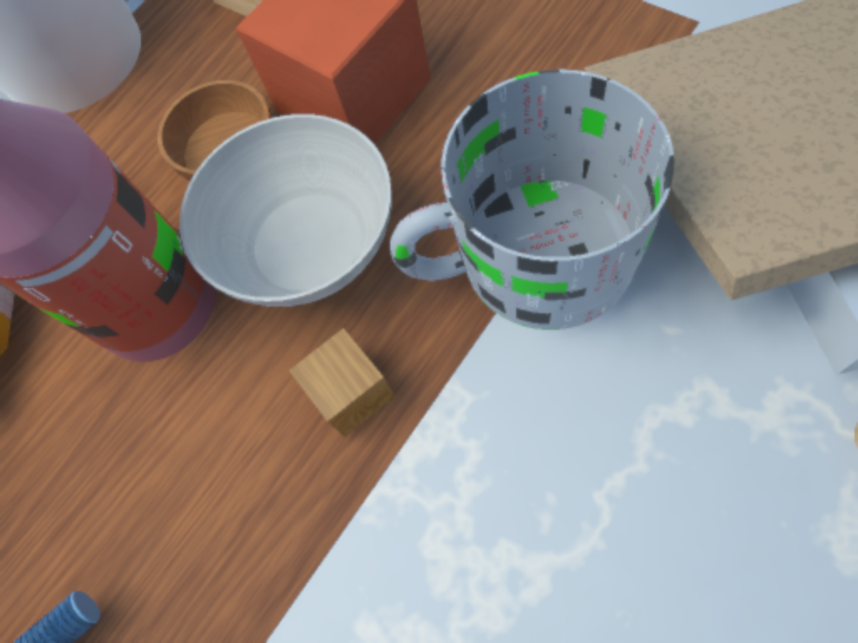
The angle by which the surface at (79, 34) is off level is 86°.
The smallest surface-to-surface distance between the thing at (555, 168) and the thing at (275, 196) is 0.3 inches.
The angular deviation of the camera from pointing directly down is 24°.
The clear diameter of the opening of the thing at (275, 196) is 3.7 inches.
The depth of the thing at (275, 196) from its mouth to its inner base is 1.4 inches.
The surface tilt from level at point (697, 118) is 16°.
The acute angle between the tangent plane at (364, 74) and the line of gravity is 0°.
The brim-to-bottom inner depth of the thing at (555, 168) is 2.8 inches.
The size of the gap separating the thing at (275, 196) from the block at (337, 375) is 0.6 inches.
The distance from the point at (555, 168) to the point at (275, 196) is 5.5 inches.
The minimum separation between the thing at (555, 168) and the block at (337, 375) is 1.4 inches.
